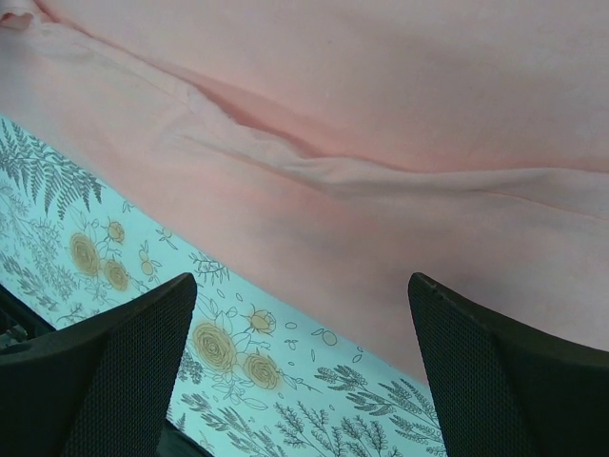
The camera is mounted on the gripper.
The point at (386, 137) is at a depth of 16.7 centimetres.
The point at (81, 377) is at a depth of 7.3 centimetres.
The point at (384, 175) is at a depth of 17.3 centimetres.
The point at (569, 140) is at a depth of 13.6 centimetres.
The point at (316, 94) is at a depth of 17.8 centimetres.
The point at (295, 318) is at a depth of 22.2 centimetres.
